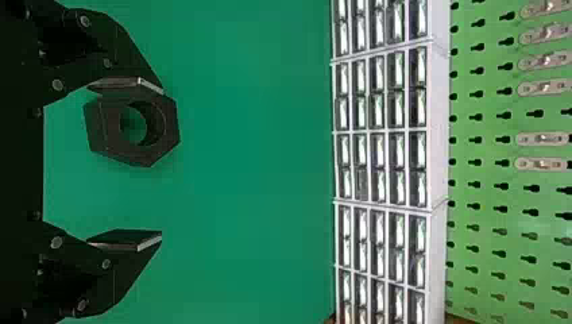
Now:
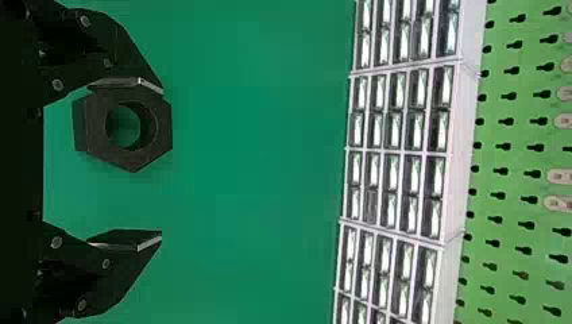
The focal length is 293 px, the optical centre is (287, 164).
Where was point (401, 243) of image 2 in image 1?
[392, 215]
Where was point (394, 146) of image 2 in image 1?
[378, 126]
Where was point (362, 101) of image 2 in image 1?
[345, 87]
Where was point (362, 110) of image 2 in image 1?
[345, 94]
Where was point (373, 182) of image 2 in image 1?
[361, 162]
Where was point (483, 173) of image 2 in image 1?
[460, 143]
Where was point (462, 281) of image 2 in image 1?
[449, 244]
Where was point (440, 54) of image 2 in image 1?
[413, 37]
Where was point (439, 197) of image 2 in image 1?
[423, 168]
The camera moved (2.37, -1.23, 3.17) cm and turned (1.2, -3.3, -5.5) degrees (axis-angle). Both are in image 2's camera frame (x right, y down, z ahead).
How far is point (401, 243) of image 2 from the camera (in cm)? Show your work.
Same point in image 1: (392, 215)
Lens distortion: small
With the camera's turn undone = (392, 215) rotated by (-1.2, 3.3, 5.5) degrees = (406, 233)
Parallax in y = 233 - 243 = -10 px
Pixels from centre = 233 - 164 = 69 px
Depth = (focal length * move down - pixels from centre * move ahead) / parallax = (293 * (-1.23) - 69 * 3.17) / (-10) = (-360.39 - 218.73) / (-10) = -579.12 / (-10) = 57.9 cm
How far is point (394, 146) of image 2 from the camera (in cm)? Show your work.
Same point in image 1: (378, 126)
Lens distortion: small
With the camera's turn undone = (378, 126) rotated by (-1.2, 3.3, 5.5) degrees = (400, 141)
Parallax in x = 400 - 394 = 6 px, too small to triangulate
Estimated depth ~ 58.2 cm
